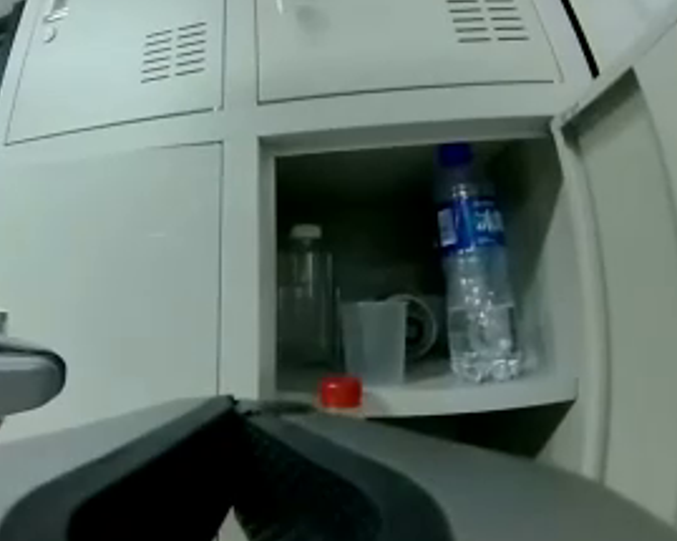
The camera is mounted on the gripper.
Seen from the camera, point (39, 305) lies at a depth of 269 millimeters.
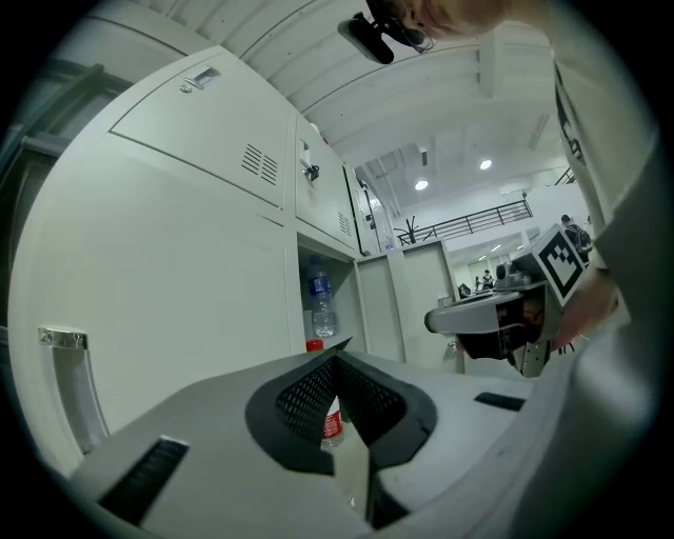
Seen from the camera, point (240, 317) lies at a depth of 149 millimeters.
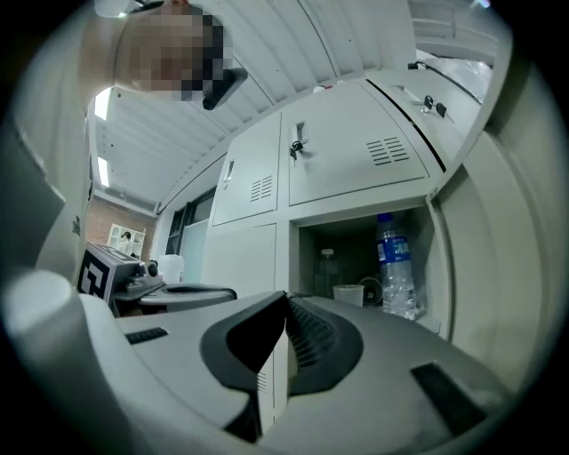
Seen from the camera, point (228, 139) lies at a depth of 1539 millimeters.
